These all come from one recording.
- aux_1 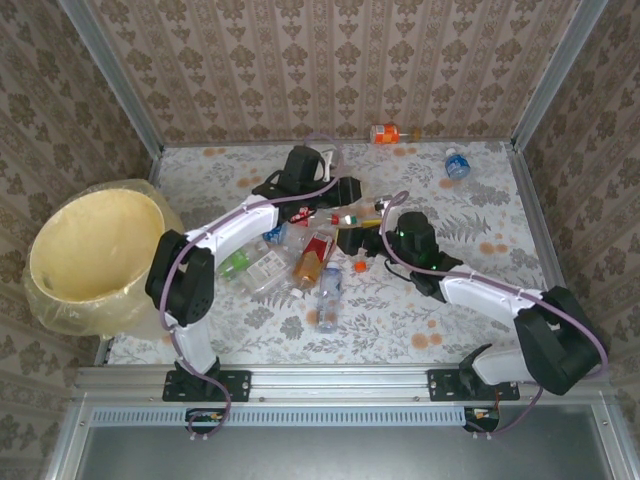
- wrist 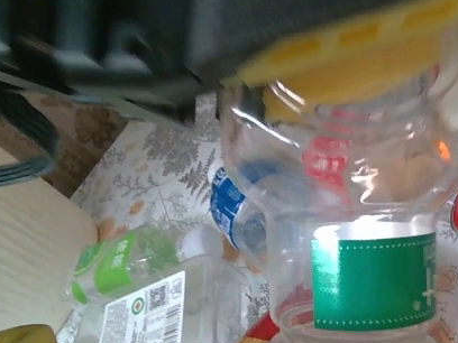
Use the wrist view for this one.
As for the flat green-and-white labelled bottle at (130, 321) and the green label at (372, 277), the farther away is the flat green-and-white labelled bottle.
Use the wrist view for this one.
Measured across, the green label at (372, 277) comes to 0.7 inches.
